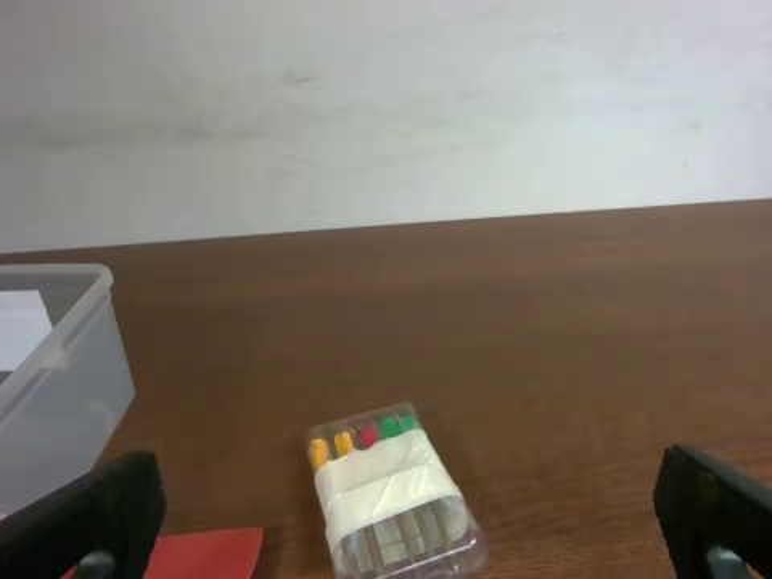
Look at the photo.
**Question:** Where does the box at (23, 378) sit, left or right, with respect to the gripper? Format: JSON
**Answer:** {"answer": "left"}

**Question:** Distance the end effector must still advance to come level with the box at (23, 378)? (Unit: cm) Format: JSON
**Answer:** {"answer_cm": 12.8}

